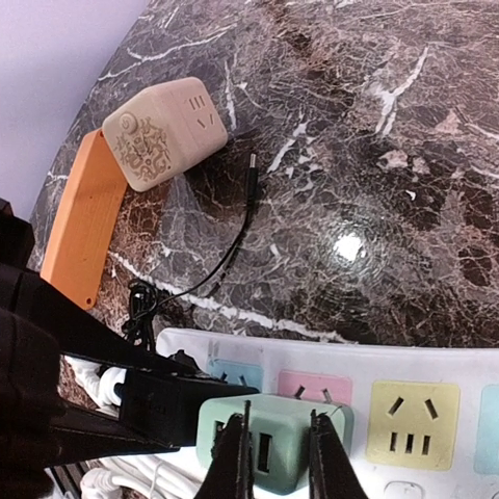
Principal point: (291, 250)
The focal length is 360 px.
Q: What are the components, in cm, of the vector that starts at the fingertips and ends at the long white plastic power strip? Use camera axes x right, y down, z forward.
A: (2.4, -0.7, 3.9)
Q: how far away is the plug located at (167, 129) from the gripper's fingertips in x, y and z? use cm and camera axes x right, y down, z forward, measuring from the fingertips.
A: (-7.2, -12.2, 9.7)
